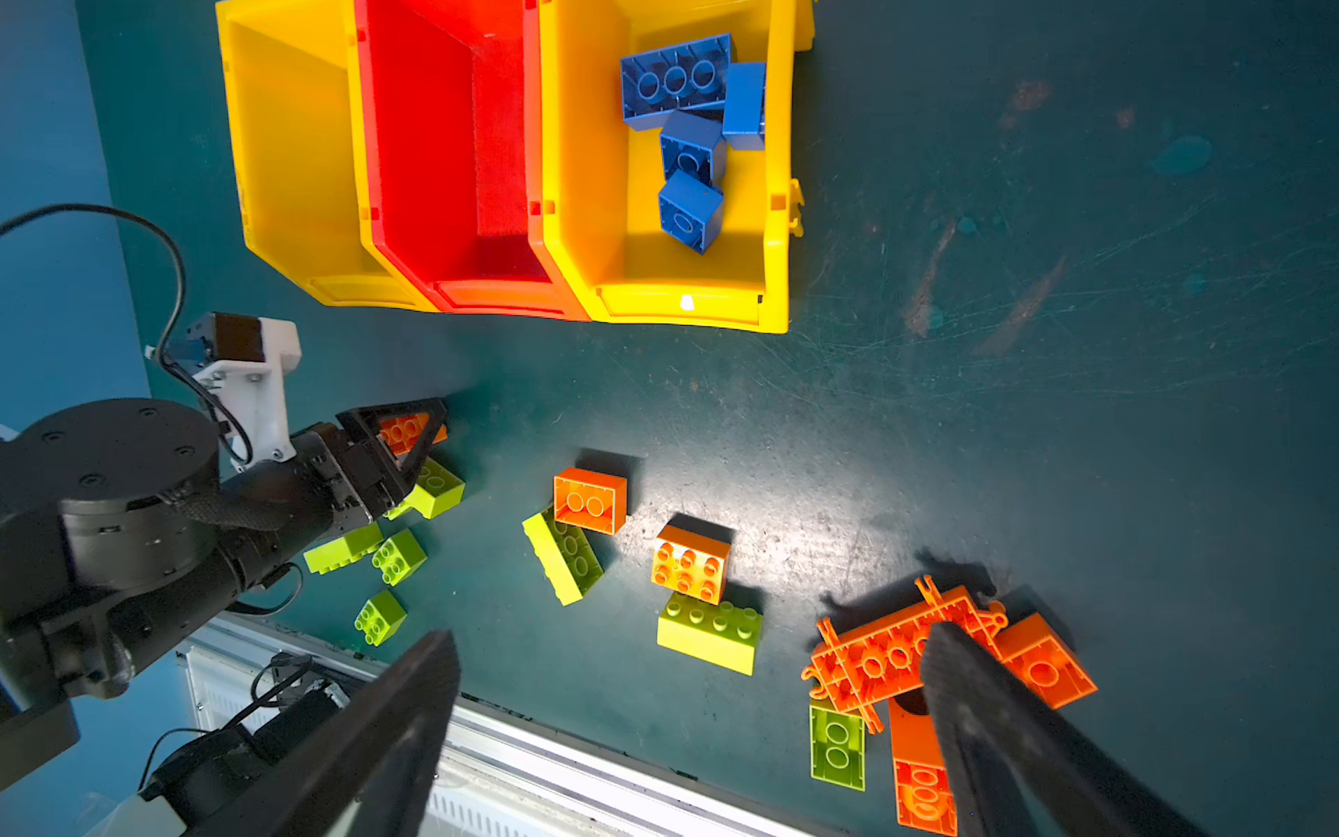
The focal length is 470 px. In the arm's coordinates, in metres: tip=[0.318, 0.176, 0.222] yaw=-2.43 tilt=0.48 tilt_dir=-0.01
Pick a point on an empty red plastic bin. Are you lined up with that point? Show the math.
Empty red plastic bin: pixel (499, 293)
Spot straight below the gripper: (791, 421)
Error right in the picture ≈ -0.177 m
Error up in the picture ≈ 0.072 m
Picture right, in the arm's axes = (cos(yaw), sin(yaw)) = (cos(-2.43), sin(-2.43)) = (-0.757, -0.653)
Picture up, in the arm's axes = (-sin(yaw), cos(yaw)) = (0.653, -0.757)
Move = error right × picture right + error up × picture up = -0.177 × (-0.757, -0.653) + 0.072 × (0.653, -0.757) = (0.181, 0.061) m
Target = tip + move = (0.318, 0.176) + (0.181, 0.061) = (0.499, 0.237) m
Distance to move = √(0.181² + 0.061²) = 0.191 m
Lined up (within 0.02 m)? 0.191 ≥ 0.02, so no
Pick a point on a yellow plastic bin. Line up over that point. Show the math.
Yellow plastic bin: pixel (778, 145)
Spot straight below the gripper: (791, 421)
Error right in the picture ≈ -0.001 m
Error up in the picture ≈ 0.126 m
Picture right, in the arm's axes = (cos(yaw), sin(yaw)) = (cos(-2.43), sin(-2.43)) = (-0.757, -0.653)
Picture up, in the arm's axes = (-sin(yaw), cos(yaw)) = (0.653, -0.757)
Move = error right × picture right + error up × picture up = -0.001 × (-0.757, -0.653) + 0.126 × (0.653, -0.757) = (0.083, -0.095) m
Target = tip + move = (0.318, 0.176) + (0.083, -0.095) = (0.401, 0.081) m
Distance to move = √(0.083² + (-0.095)²) = 0.126 m
Lined up to begin with (within 0.02 m)? 0.126 ≥ 0.02, so no
